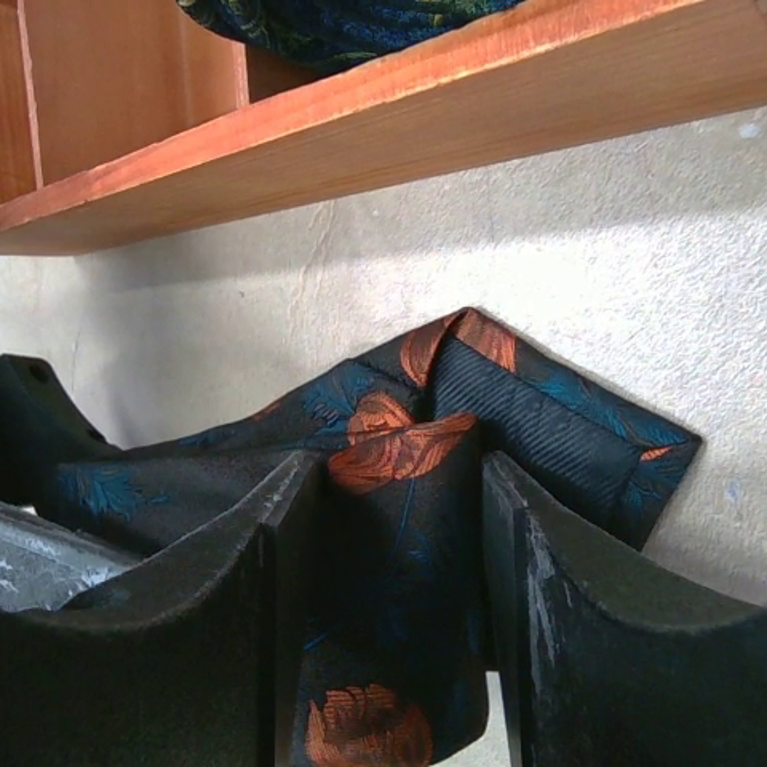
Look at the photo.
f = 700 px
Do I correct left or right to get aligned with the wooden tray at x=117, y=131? Pretty sure it's left.
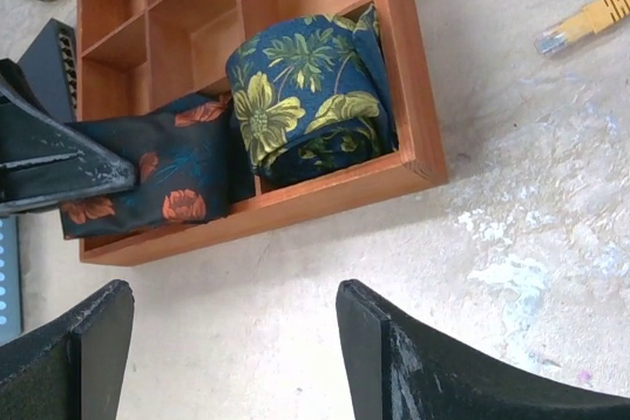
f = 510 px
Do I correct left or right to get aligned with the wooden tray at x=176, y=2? Pretty sure it's left.
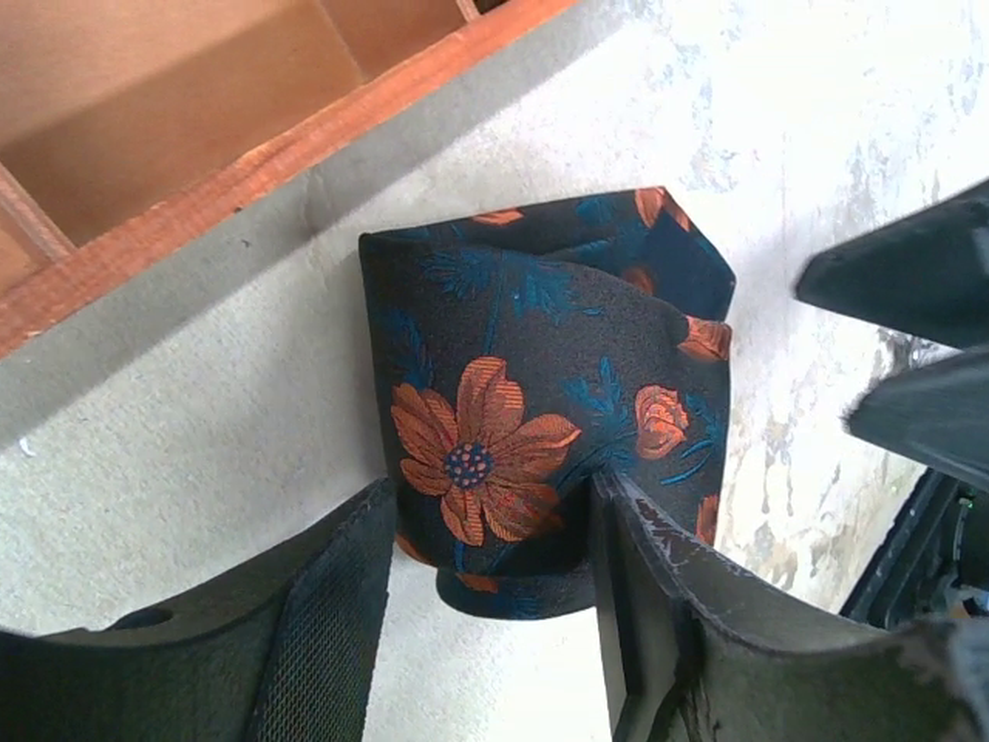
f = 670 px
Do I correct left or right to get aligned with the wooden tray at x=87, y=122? Pretty sure it's left.
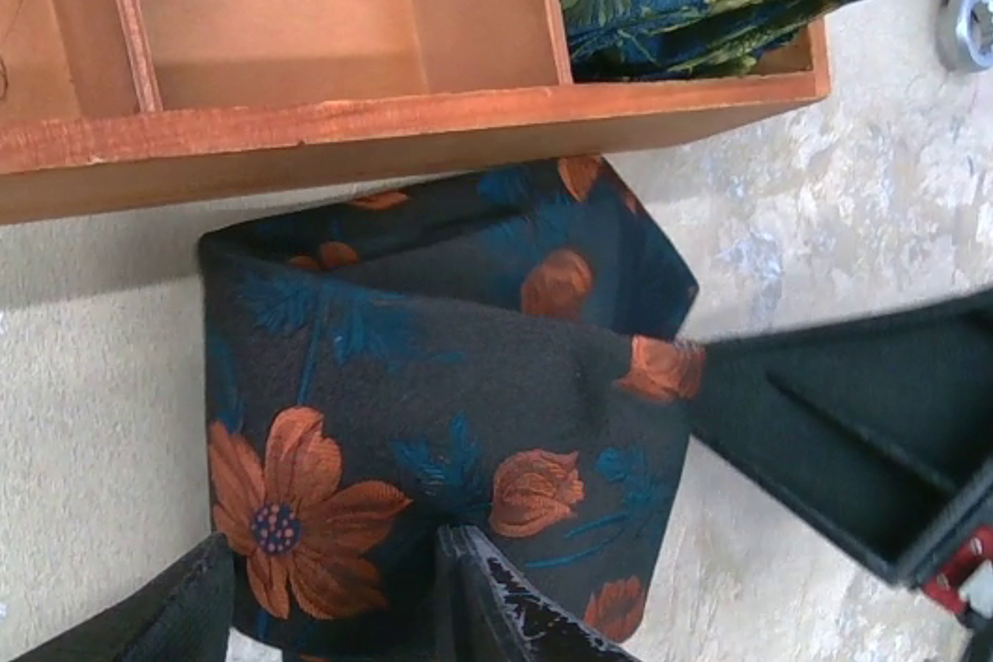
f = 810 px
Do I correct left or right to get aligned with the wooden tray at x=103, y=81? Pretty sure it's left.
